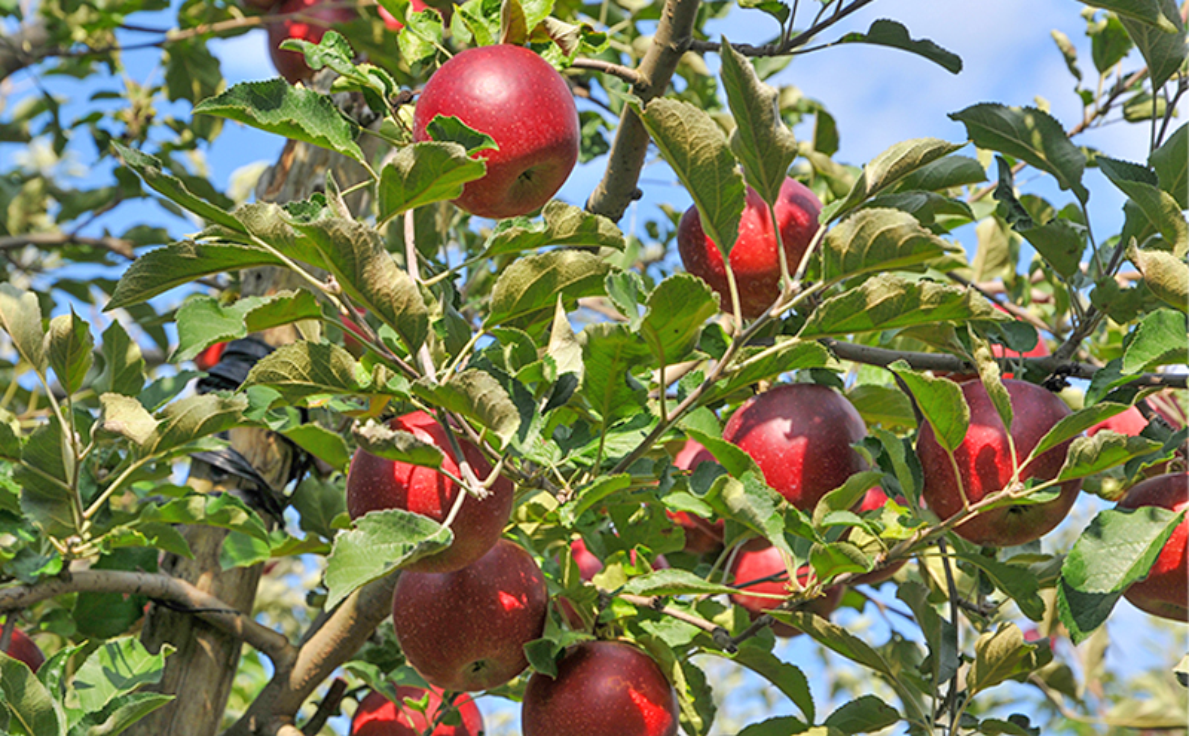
Question: Estimate how far from the lens the ripe red apple at x=510, y=121 is. I need it in centimetres.
Answer: 76.7 centimetres

Question: Tell me how far into the scene the green leaf at x=896, y=307 sits, measured from the camera. I need it in centimetres.
Answer: 68.6 centimetres

Question: Taking 100 centimetres as the threshold, is the point at x=1027, y=442 beyond it from the camera? Yes or no?
Answer: no

Question: how far apart the green leaf at x=896, y=307 and the ripe red apple at x=510, y=121
I need it in centimetres.
Answer: 21.0 centimetres

